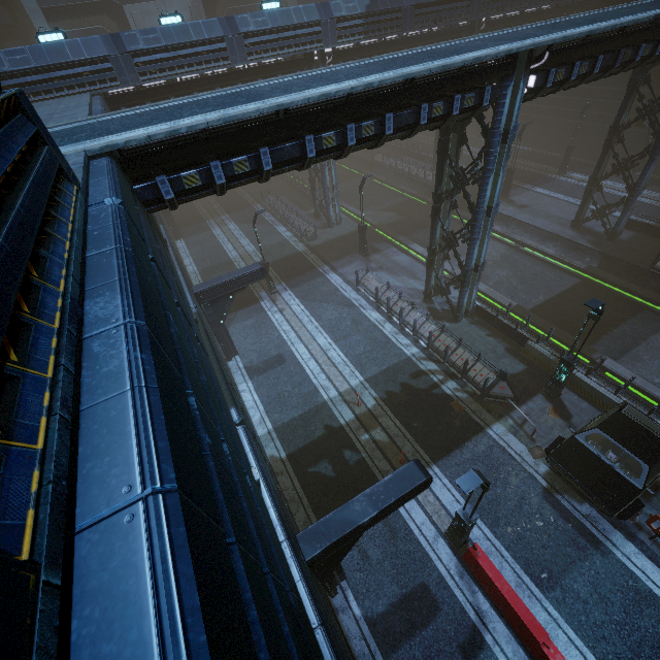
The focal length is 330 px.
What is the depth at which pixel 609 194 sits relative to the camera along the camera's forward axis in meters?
27.5

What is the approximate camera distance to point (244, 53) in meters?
18.8

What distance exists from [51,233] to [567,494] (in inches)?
624

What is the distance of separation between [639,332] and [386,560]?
60.3 feet

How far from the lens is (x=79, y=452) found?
70.2 inches

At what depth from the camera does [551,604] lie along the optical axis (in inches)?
389

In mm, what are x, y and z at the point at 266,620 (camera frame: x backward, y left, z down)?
(-2148, 413, 1890)

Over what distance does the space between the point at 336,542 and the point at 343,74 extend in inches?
512

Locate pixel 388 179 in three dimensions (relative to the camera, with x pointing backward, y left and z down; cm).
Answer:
(-3647, -644, -1658)

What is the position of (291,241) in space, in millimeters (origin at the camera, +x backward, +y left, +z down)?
(-28094, 3292, -7506)

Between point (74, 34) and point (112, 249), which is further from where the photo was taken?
point (74, 34)

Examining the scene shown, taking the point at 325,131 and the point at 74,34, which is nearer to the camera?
the point at 325,131

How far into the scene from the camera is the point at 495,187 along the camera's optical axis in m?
14.0

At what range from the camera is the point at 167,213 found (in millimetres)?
29328

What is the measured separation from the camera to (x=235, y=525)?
8.25 feet

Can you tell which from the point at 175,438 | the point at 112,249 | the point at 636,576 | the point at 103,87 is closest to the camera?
the point at 175,438

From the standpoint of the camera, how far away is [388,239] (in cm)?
2822

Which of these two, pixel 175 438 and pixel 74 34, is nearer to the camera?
pixel 175 438

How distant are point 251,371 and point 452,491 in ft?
36.6

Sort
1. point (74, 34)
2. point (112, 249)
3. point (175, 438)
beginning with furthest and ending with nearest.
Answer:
point (74, 34) > point (112, 249) > point (175, 438)

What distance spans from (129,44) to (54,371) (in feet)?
73.2

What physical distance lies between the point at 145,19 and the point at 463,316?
43.3m

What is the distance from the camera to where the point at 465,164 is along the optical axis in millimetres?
36125
